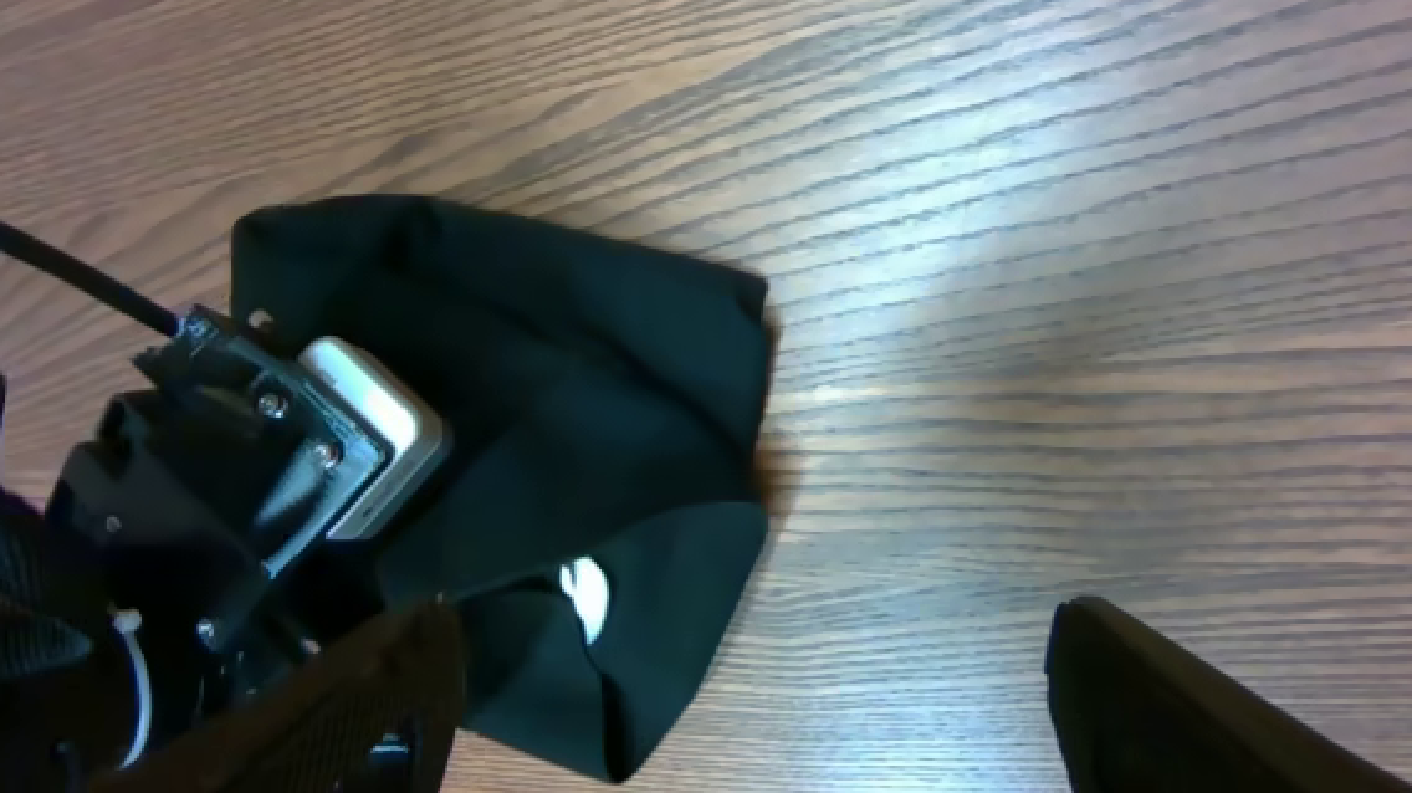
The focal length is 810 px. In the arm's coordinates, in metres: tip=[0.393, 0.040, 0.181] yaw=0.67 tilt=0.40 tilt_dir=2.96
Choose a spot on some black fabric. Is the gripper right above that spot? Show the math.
Black fabric: at (580, 344)
Going straight down, the gripper lands at: (907, 374)
Offset right in the picture: about -0.120 m
Offset up in the picture: about 0.006 m
Picture right, in the arm's axes = (cos(yaw), sin(yaw)) = (cos(0.67), sin(0.67)) = (0.784, 0.621)
Picture up, in the arm's axes = (-sin(yaw), cos(yaw)) = (-0.621, 0.784)
Move = offset right * picture right + offset up * picture up = -0.120 * (0.784, 0.621) + 0.006 * (-0.621, 0.784) = (-0.098, -0.070) m
Goal = tip + move = (0.393, 0.040) + (-0.098, -0.070) = (0.295, -0.030) m
Length of the move = sqrt((-0.098)^2 + (-0.070)^2) = 0.120 m
Lined up (within 0.02 m)? 0.120 >= 0.02, so no
